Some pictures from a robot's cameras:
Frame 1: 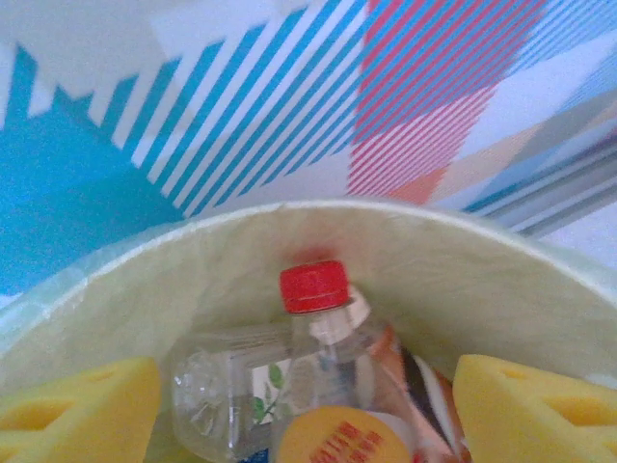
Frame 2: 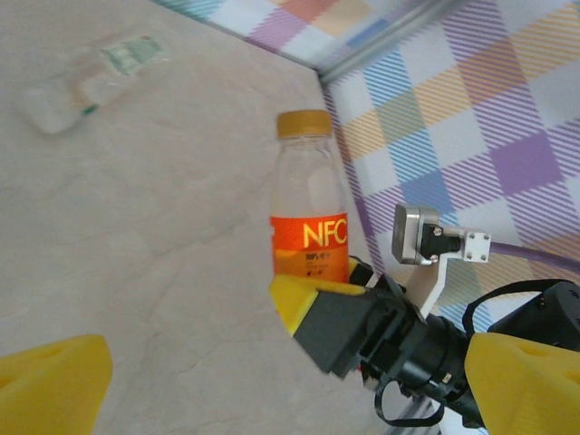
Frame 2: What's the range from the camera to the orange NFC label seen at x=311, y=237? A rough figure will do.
24 centimetres
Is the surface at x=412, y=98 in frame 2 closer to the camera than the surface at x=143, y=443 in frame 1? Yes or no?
No
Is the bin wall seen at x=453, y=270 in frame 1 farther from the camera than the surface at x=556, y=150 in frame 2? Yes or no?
No
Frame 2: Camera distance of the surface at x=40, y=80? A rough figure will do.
34 centimetres
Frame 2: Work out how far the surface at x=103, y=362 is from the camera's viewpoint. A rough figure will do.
9 centimetres
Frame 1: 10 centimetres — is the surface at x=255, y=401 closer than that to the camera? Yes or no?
No
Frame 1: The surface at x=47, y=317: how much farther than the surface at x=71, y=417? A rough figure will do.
5 centimetres
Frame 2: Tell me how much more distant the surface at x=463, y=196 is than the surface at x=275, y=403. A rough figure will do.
23 centimetres
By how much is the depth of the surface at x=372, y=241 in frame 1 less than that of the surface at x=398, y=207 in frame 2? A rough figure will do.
12 centimetres
